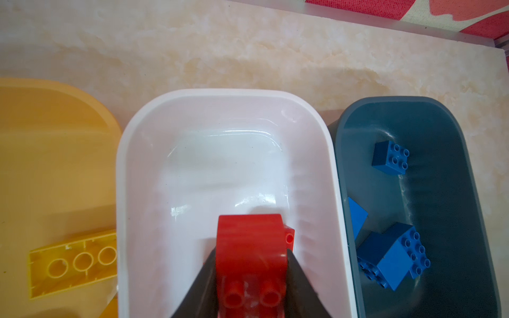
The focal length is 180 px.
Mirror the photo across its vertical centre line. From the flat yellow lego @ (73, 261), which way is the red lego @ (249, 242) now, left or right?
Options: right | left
left
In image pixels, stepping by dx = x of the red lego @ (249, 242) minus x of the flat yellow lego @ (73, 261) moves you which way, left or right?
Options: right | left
right
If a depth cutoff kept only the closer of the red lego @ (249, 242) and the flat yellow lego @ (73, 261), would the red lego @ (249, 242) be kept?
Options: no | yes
yes
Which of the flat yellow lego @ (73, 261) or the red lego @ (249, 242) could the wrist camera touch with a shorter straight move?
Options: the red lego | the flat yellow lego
the red lego
